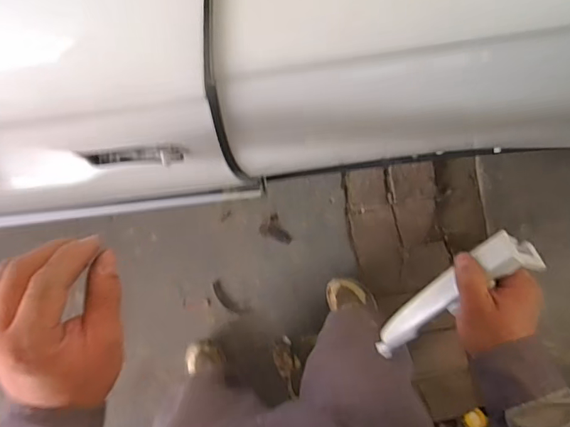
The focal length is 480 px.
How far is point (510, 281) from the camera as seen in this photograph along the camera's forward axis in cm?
43.8

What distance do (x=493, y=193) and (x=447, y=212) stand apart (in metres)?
0.126

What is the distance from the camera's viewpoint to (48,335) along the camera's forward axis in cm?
27.8

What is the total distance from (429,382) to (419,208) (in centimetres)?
44.8

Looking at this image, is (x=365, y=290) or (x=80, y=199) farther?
(x=365, y=290)

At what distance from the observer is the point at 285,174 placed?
1.233 metres

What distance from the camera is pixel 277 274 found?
49.22 inches

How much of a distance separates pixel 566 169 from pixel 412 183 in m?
0.390

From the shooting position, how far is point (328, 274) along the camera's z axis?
125.0 cm

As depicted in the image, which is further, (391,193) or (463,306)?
(391,193)

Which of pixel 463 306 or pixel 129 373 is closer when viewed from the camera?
pixel 463 306

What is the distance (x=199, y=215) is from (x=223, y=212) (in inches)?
2.57

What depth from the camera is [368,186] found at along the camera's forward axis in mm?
1254

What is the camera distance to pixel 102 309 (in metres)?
0.312

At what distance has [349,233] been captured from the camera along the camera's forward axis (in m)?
1.252

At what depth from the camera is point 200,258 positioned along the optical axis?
1.247 metres

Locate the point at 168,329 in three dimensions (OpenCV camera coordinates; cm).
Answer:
(-30.1, 30.1, 123.1)

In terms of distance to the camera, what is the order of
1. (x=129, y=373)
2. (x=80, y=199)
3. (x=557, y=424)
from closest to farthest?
(x=557, y=424)
(x=80, y=199)
(x=129, y=373)

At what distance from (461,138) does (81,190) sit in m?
0.968

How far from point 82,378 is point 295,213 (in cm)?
96.5

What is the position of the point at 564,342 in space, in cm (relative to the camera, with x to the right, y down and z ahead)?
(74.8, 34.6, 127.6)

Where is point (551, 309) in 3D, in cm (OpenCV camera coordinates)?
(71.8, 26.0, 128.2)

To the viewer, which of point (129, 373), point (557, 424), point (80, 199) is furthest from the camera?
point (129, 373)
